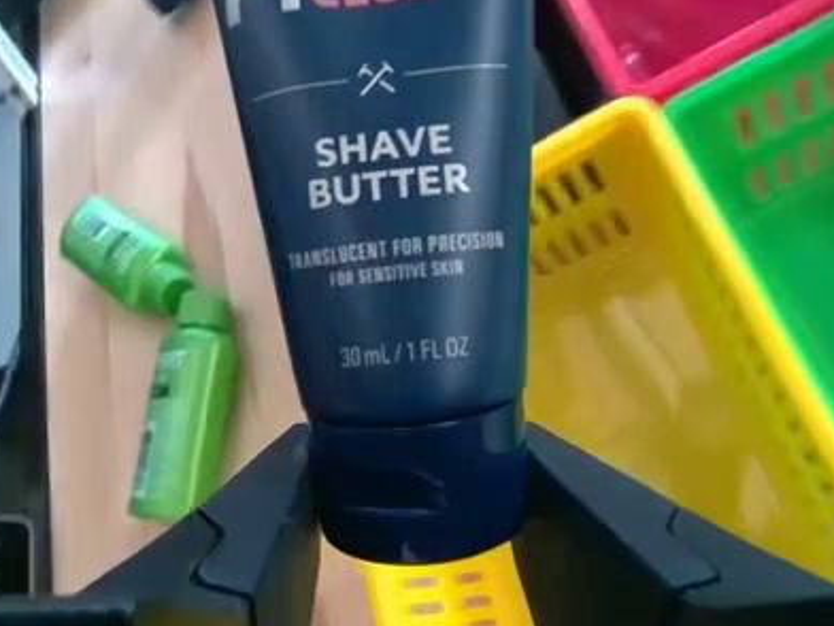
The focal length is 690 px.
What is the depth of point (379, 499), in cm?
8.7
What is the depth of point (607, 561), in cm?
7.0
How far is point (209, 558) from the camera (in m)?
0.063
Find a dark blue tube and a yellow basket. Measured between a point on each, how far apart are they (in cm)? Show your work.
Dark blue tube: pixel (377, 30), depth ≈ 7.5 cm
Yellow basket: pixel (671, 388), depth ≈ 20.6 cm
Gap in the image plane ≈ 10.5 cm
Depth gap = 20.6 - 7.5 = 13.1 cm
Distance = √(gap in the image plane² + depth gap²) = √(10.5² + 13.1²) = 16.8 cm
